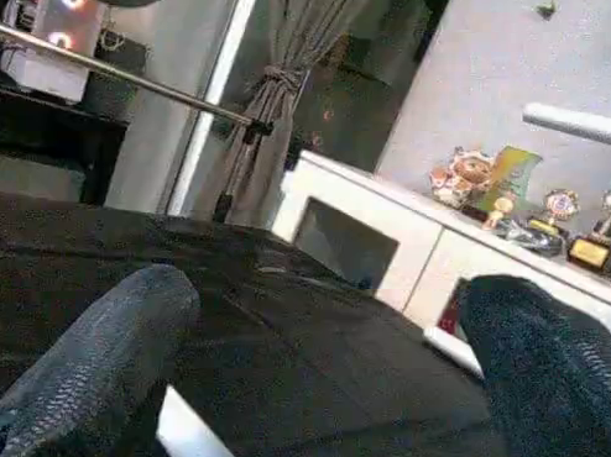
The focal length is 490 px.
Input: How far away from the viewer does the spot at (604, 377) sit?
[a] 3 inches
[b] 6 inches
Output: [a] 3 inches
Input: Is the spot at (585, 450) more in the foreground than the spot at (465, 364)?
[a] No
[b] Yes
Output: [b] Yes
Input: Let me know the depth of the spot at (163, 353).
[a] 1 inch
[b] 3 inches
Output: [b] 3 inches
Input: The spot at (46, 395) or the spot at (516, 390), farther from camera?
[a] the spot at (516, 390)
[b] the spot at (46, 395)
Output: [a] the spot at (516, 390)
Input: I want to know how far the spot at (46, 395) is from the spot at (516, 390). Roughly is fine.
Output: 3 inches
